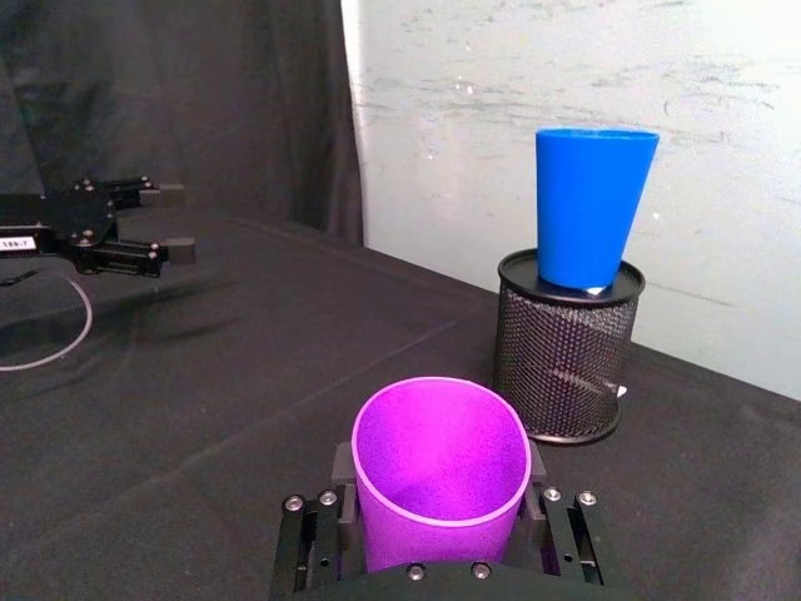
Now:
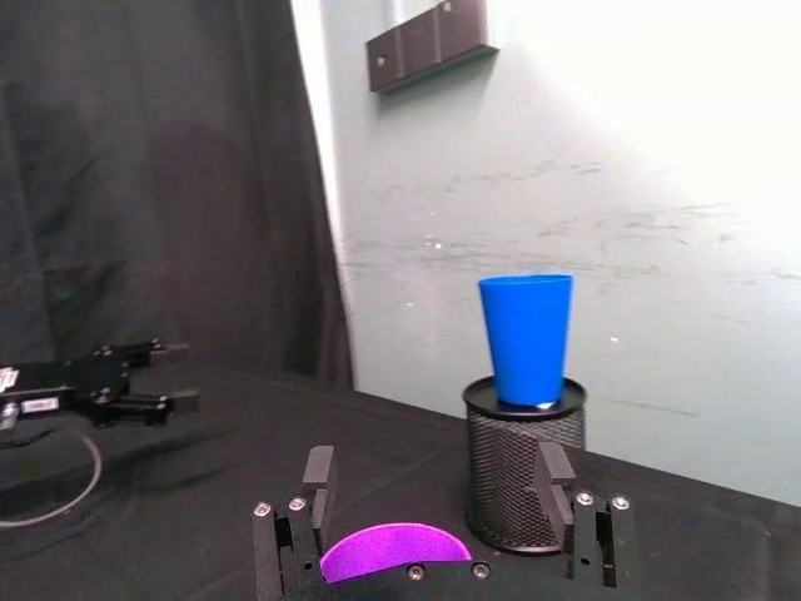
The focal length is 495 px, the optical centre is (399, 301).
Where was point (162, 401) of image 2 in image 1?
[153, 249]
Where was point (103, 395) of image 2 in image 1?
[85, 237]
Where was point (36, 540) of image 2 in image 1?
[33, 382]
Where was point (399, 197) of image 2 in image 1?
[430, 25]
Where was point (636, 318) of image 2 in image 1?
[686, 193]
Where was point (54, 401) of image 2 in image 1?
[30, 240]
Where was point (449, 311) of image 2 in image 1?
[474, 167]
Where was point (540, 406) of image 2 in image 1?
[587, 290]
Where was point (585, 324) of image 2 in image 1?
hidden
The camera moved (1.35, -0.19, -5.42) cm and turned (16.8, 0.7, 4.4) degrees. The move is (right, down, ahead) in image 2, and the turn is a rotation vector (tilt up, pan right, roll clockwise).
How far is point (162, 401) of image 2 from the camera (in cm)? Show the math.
Match in image 1: (153, 249)
Lens distortion: small
Corrected for the turn = (153, 249) rotated by (-16.8, -0.7, -4.4) degrees = (143, 415)
Disparity in x = 143 − 162 = -19 px
Pixels from centre = 143 − 399 = -256 px
Depth = (focal length × move right − pixels from centre × move ahead) / disparity = (495 × 1.35 − (-256) × (-5.42)) / (-19) = (668.25 − 1387.52) / (-19) = -719.27 / (-19) = 37.9 cm
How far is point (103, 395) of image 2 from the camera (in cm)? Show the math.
Match in image 1: (85, 237)
Lens distortion: small
Corrected for the turn = (85, 237) rotated by (-16.8, -0.7, -4.4) degrees = (74, 408)
Disparity in x = 74 − 103 = -29 px
Pixels from centre = 74 − 399 = -325 px
Depth = (focal length × move right − pixels from centre × move ahead) / disparity = (495 × 1.35 − (-325) × (-5.42)) / (-29) = (668.25 − 1761.5) / (-29) = -1093.25 / (-29) = 37.7 cm
